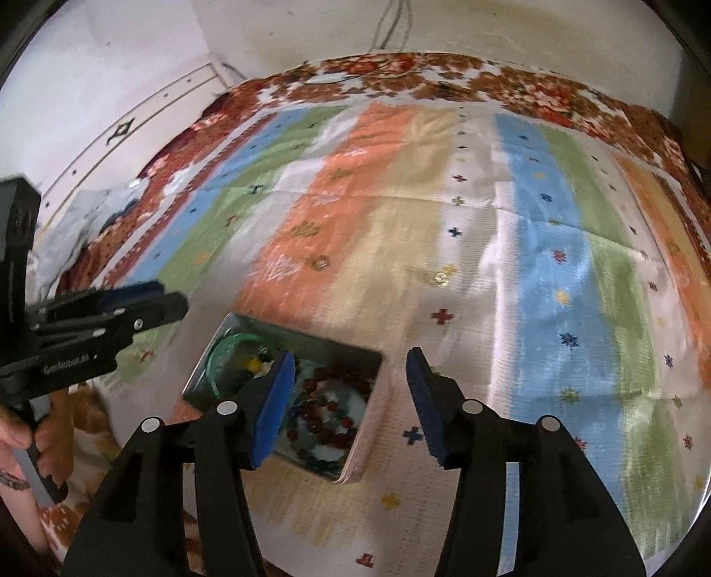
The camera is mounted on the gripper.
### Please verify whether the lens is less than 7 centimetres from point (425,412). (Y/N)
N.

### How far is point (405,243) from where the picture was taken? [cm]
31.2

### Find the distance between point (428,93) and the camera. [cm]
59.2

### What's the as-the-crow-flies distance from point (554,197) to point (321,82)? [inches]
33.2

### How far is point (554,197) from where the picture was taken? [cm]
31.6

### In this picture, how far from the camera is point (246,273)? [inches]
12.8

